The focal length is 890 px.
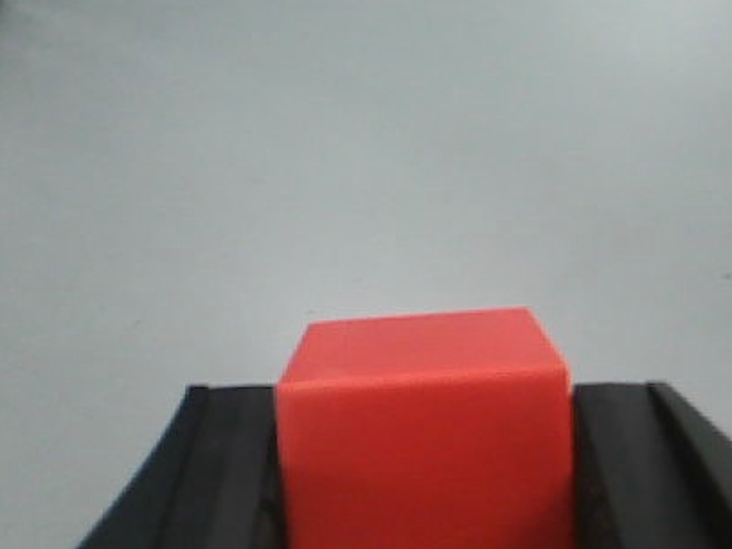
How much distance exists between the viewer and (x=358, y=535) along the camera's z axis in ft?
0.337

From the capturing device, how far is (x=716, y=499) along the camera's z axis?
8.1 cm

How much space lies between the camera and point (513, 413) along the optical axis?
0.098 metres

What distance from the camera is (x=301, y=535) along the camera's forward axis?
0.103 m

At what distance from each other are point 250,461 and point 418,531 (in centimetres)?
2.1

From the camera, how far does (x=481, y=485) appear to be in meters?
0.100

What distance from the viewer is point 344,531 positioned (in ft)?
0.336

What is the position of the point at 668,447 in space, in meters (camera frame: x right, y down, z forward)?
(0.032, 0.018, 0.094)

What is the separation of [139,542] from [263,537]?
1.2 cm

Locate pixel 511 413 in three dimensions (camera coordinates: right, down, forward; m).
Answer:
(0.016, 0.015, 0.098)

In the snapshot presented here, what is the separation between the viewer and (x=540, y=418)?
9.8 cm

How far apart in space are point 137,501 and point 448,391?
0.109 feet

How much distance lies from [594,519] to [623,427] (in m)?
0.011

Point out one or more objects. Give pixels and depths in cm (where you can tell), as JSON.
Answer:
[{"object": "grey floor", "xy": [391, 74]}, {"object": "red cube", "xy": [428, 467], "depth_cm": 10.0}]

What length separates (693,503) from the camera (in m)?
0.086
